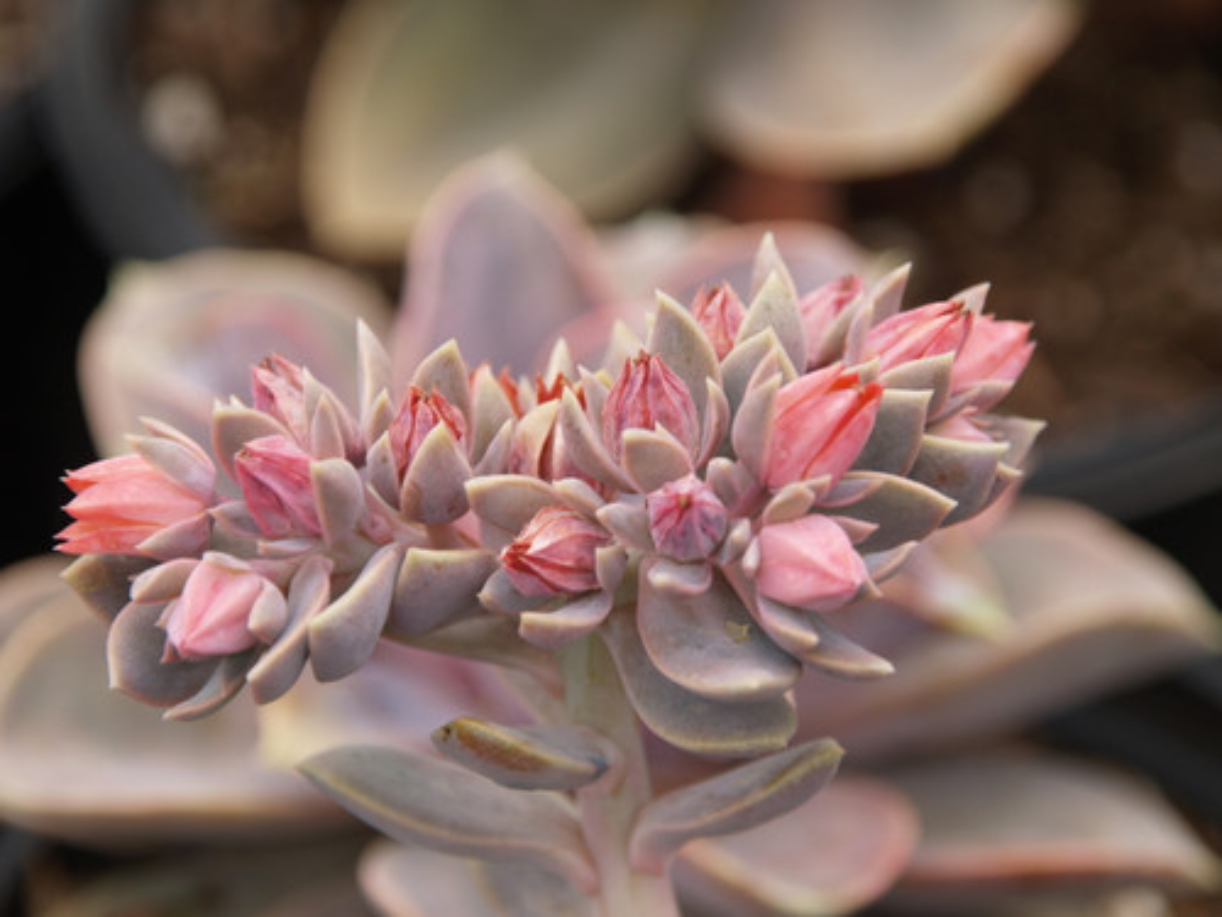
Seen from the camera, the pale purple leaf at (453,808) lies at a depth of 22 cm.
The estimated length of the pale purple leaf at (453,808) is 3 cm.
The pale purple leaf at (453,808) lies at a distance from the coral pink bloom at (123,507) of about 4 cm.
